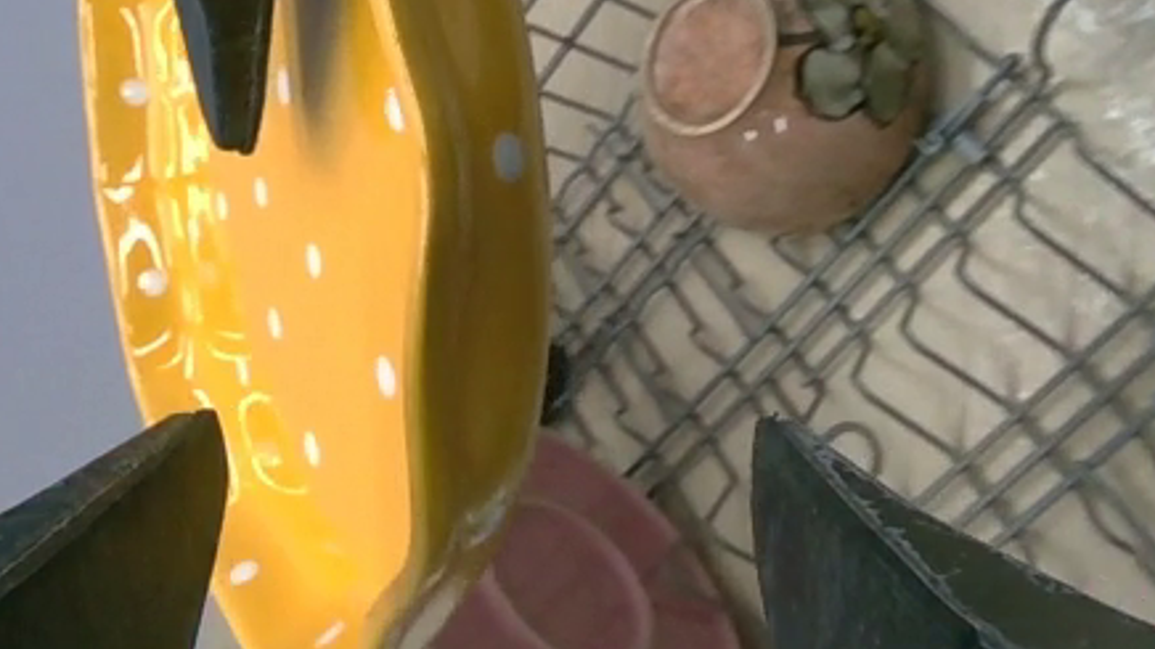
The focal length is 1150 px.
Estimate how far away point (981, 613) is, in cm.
8.2
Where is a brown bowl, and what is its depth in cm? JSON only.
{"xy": [788, 54], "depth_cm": 43.9}
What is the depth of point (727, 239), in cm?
53.4
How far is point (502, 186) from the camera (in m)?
0.141
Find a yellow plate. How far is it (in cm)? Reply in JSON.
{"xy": [327, 266], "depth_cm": 19.8}
